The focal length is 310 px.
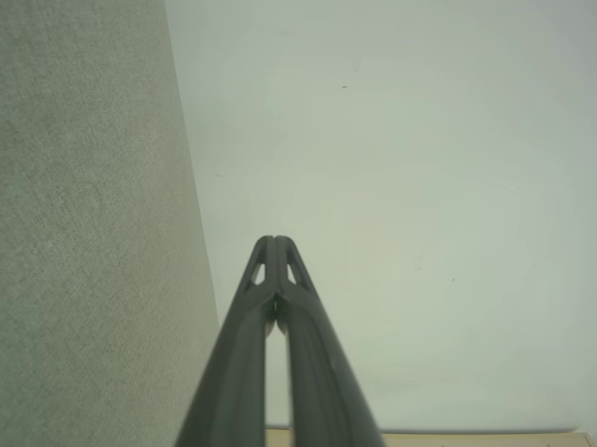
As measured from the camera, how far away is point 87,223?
176 millimetres

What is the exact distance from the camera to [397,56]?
20.43 inches

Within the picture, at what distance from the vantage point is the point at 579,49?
1.666 feet

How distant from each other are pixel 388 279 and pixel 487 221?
0.823ft

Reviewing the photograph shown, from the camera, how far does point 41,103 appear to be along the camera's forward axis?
134 mm

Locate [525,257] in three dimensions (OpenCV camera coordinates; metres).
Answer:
(0.531, 0.080, 0.766)

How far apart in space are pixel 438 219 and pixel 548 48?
13.75 inches

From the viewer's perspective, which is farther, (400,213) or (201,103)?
(400,213)

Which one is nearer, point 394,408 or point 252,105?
point 252,105

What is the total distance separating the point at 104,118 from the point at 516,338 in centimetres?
116.5

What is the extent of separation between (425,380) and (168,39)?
3.706 feet

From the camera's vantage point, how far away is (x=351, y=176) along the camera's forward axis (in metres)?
0.646

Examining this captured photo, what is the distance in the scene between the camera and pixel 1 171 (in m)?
0.116

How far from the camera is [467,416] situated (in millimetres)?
1067

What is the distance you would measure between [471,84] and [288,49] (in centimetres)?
32.1

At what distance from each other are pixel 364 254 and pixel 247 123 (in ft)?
1.352

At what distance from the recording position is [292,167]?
62.7 centimetres

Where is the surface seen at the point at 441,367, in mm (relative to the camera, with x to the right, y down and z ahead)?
(443, 446, 1002)

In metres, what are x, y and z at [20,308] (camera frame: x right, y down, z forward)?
(-0.135, 0.042, 0.132)

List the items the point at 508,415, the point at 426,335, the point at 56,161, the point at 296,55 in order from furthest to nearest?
1. the point at 508,415
2. the point at 426,335
3. the point at 296,55
4. the point at 56,161

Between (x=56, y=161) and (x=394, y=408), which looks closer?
(x=56, y=161)

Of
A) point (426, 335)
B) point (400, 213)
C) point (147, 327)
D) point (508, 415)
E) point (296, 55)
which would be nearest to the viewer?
point (147, 327)

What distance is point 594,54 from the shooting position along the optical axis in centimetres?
51.0
